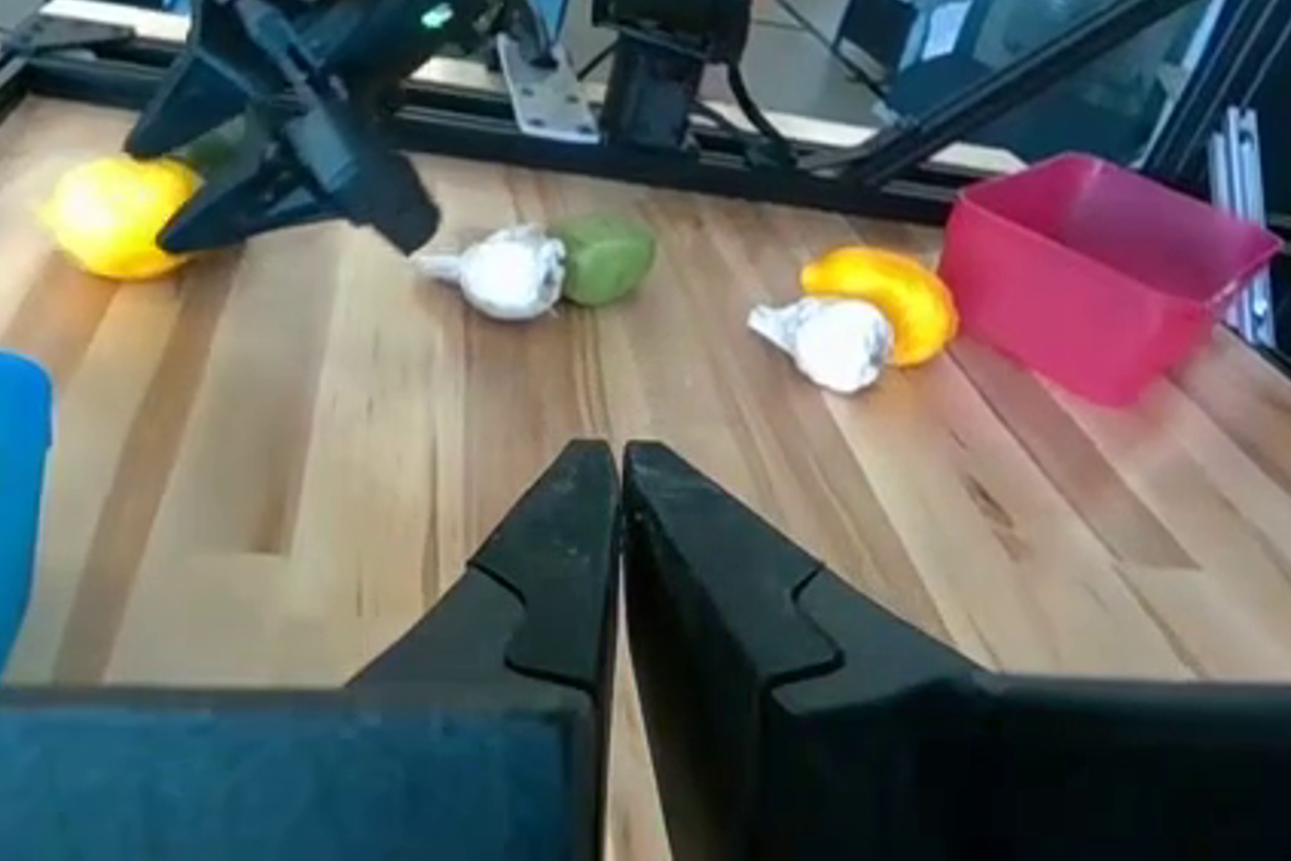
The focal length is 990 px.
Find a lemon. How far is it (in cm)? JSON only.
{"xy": [117, 193], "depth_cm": 39.8}
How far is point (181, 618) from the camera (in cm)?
28.1
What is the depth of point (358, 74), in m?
0.359
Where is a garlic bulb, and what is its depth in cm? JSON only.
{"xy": [837, 337], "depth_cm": 43.3}
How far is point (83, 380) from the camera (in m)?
0.360
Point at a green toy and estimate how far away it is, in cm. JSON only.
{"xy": [605, 239], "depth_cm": 46.1}
